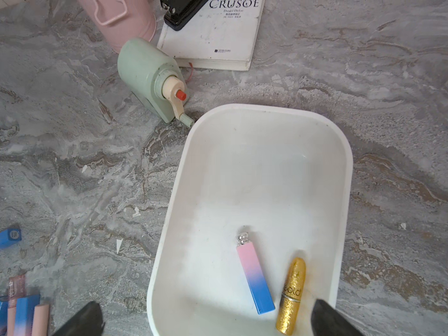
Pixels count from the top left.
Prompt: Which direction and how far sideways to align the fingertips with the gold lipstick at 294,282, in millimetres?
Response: 91 mm to the right.

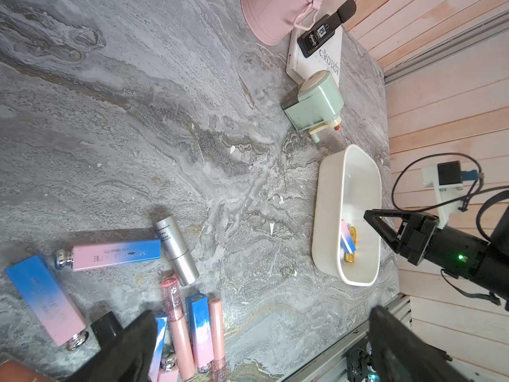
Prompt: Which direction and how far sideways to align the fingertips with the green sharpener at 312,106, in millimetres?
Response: 79 mm to the right.

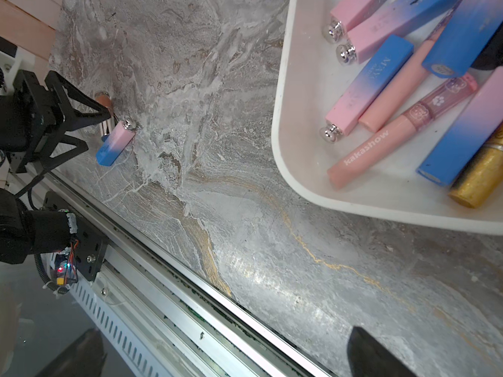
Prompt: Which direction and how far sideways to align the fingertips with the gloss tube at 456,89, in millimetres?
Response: 151 mm to the right.

